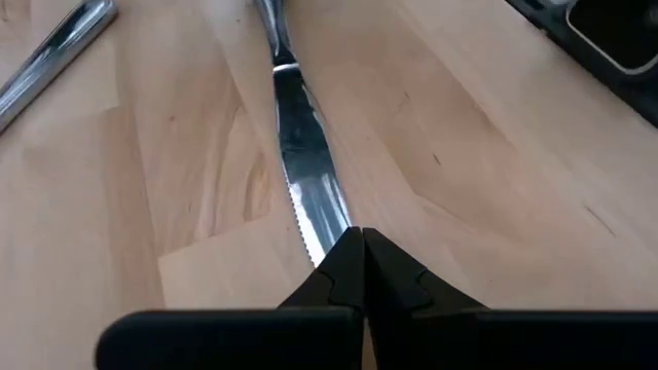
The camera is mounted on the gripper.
> what is distance of pixel (470, 67) to the camera
15.0 cm
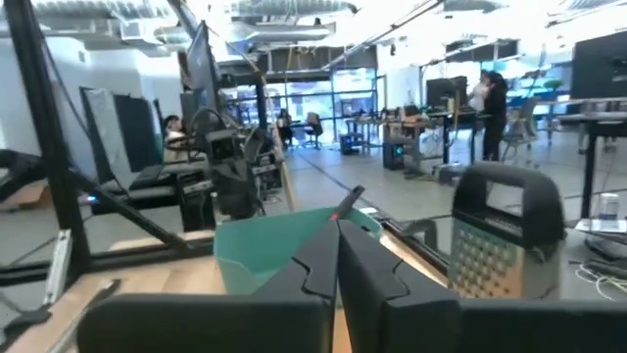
> what is distance of pixel (354, 307) to the camera
7.9 cm
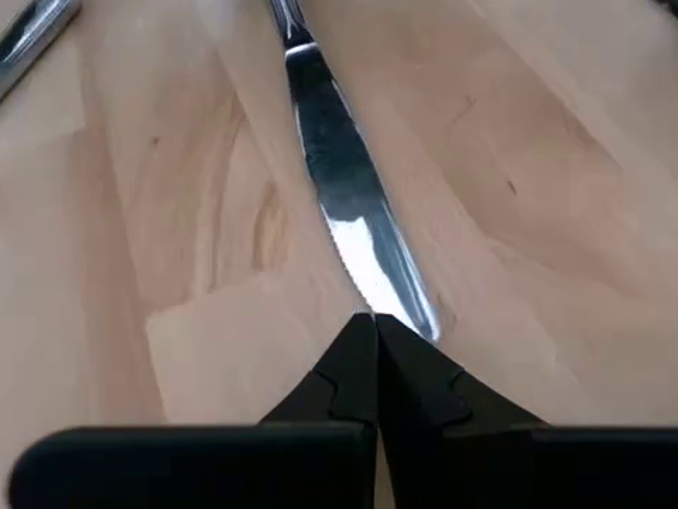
> what is distance of pixel (9, 159) to the camera
15.4 cm
